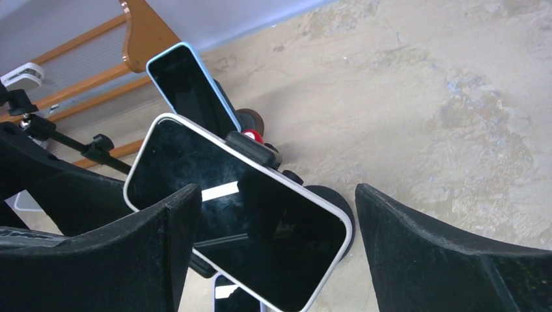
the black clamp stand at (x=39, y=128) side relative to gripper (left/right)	Left
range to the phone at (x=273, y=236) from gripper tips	1.6 in
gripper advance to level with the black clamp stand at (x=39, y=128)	6.3 in
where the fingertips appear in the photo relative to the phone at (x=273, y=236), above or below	Above
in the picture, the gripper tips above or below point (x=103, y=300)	Above
